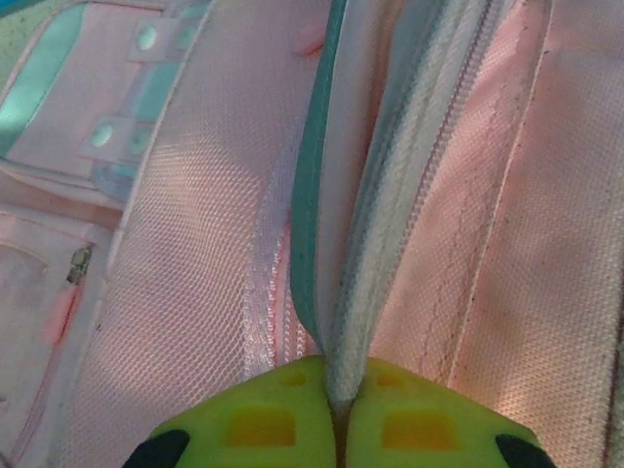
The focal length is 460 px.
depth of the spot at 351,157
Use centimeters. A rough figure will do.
Looking through the camera, the spot at 351,157 is about 10 cm away.
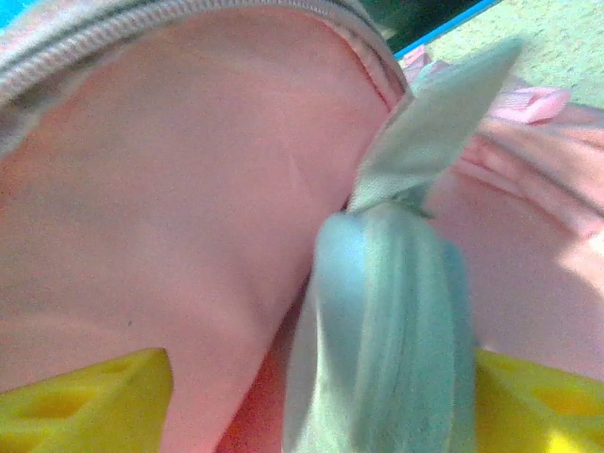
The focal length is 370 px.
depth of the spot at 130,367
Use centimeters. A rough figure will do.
Looking through the camera, the spot at 130,367 is about 8 cm away.
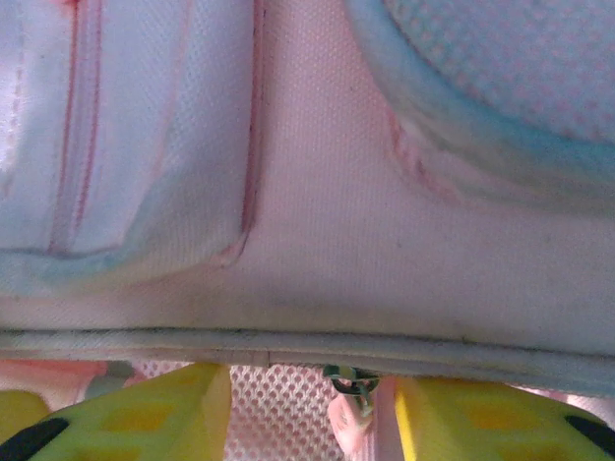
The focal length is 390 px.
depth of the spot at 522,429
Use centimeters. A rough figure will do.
Looking through the camera, the spot at 522,429 is about 6 cm away.
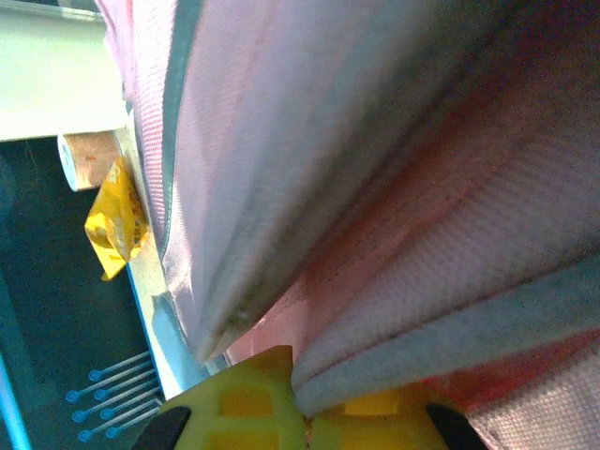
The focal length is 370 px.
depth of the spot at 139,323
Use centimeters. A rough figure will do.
Looking through the camera, the spot at 139,323 is about 69 cm away.
